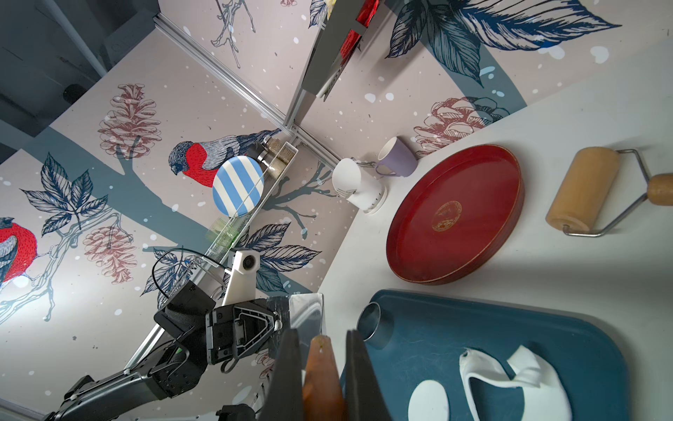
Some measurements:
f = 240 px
Input: Seen from the camera, which is farther off, the spot at pixel 329,167 or the spot at pixel 377,230?
Output: The spot at pixel 329,167 is deeper.
Input: Judging from the image, how far is the handle @ 323,372 from the spot at pixel 607,372?
Output: About 11.0 inches.
Input: Distance, the spot at pixel 377,230 to the spot at pixel 329,167?
Output: About 15.5 inches, straight-line.
Input: Nearer to camera: the handle @ 323,372, or the spot at pixel 471,130?
Output: Closer: the handle @ 323,372
Input: How far into the scene is the spot at pixel 499,192, counting from the camera?
Output: Around 16.1 inches.
